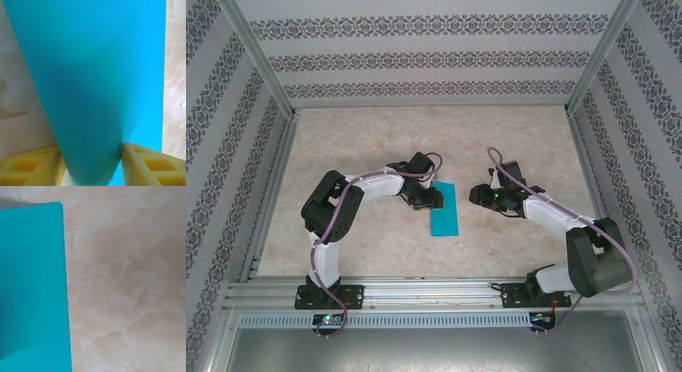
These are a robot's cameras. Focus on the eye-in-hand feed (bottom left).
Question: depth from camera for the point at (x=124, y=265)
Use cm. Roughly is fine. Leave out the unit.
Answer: 15

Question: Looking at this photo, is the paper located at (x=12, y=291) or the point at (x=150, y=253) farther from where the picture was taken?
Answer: paper located at (x=12, y=291)

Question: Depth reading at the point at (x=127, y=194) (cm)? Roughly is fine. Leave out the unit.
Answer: 15

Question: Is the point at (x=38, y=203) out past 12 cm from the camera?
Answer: yes

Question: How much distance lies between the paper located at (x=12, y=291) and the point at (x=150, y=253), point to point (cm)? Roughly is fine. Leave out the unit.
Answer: 10

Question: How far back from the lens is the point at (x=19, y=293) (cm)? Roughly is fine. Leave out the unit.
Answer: 19

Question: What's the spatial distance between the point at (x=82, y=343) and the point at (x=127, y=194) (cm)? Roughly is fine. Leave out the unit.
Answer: 9

